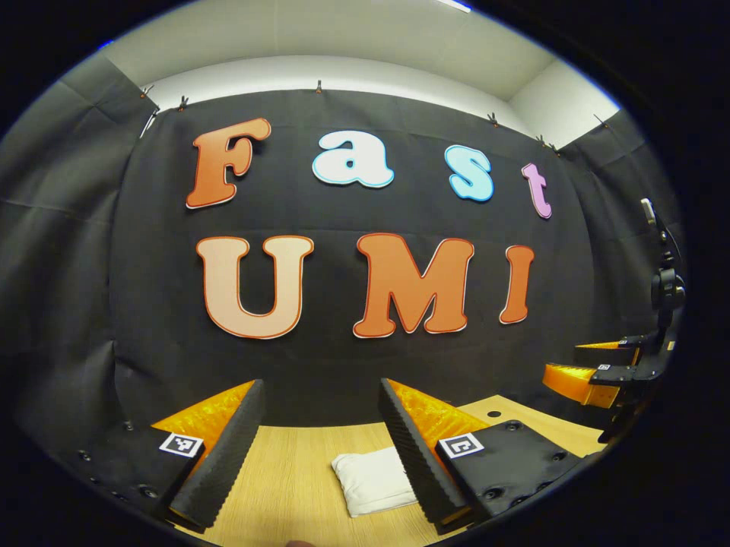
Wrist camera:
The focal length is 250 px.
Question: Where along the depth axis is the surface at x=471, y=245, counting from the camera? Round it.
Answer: ~46 centimetres

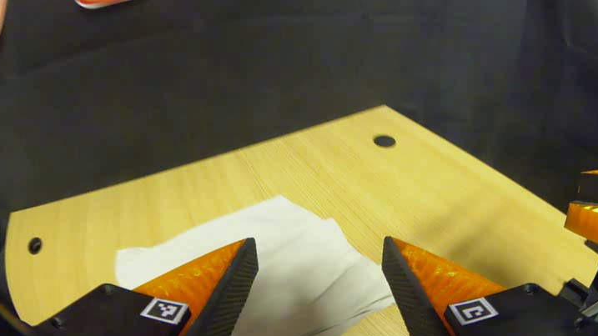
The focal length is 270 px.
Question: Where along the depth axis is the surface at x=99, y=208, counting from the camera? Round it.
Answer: ~44 centimetres

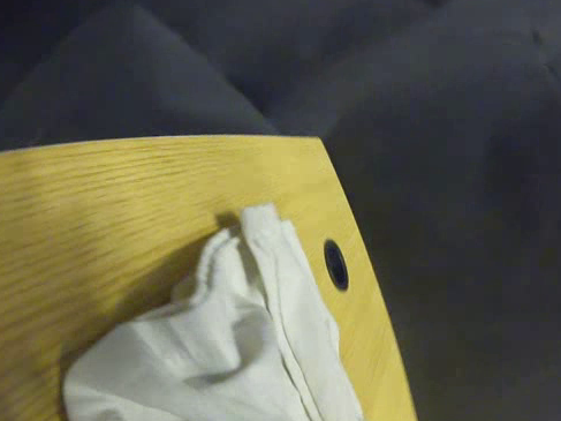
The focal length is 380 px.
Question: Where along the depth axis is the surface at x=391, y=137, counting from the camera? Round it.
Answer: ~37 centimetres

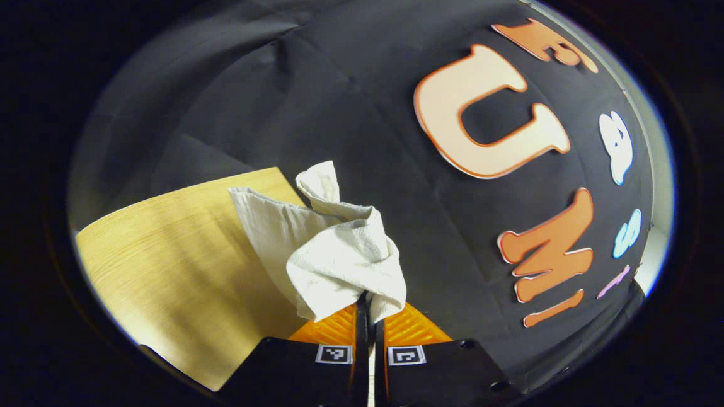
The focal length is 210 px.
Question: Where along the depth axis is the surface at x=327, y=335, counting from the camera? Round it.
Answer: ~7 centimetres

